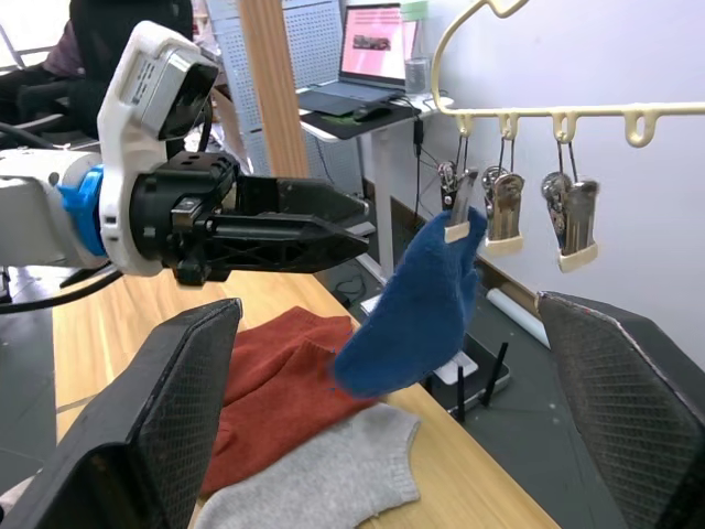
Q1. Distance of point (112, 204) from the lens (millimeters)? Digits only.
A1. 188

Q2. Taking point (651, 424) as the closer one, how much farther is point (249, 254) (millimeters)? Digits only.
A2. 121

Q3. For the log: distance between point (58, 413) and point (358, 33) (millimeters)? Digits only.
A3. 1321

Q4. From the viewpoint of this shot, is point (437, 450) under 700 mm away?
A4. yes

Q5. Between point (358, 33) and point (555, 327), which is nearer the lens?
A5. point (555, 327)

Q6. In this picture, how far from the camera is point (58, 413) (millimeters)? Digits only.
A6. 405

